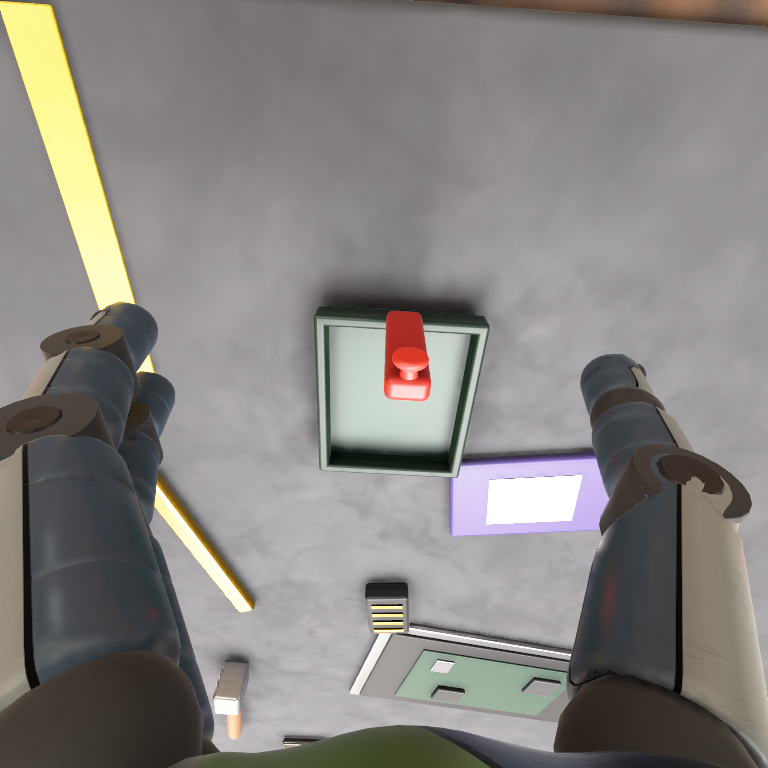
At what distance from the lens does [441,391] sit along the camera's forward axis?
228 mm

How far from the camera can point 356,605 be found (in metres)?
0.355

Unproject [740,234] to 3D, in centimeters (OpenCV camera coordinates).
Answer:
(16.9, -7.1, 18.8)

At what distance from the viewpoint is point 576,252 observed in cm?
19.3

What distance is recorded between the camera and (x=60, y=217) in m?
0.188

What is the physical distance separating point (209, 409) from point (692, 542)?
241mm

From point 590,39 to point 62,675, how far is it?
8.83 inches

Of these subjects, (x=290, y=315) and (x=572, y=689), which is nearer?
(x=572, y=689)

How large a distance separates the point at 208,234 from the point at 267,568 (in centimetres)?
26.3

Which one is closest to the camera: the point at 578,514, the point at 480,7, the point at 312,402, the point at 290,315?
the point at 480,7

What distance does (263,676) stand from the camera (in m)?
0.428

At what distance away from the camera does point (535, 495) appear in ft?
0.881

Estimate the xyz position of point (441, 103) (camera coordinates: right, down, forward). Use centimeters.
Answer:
(2.4, -11.5, 16.3)

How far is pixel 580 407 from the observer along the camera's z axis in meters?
0.240

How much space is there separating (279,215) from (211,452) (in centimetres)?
16.0

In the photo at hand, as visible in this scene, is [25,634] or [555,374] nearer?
[25,634]

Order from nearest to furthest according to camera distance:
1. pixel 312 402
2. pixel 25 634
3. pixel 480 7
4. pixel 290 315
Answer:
pixel 25 634 → pixel 480 7 → pixel 290 315 → pixel 312 402

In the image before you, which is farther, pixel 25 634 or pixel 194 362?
pixel 194 362

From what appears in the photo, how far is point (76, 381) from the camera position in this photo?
76 mm

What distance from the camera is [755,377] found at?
22.8 centimetres

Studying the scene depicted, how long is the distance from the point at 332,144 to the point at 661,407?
16.0 centimetres

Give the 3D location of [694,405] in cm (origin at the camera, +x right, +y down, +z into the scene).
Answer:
(18.6, 1.3, 23.8)
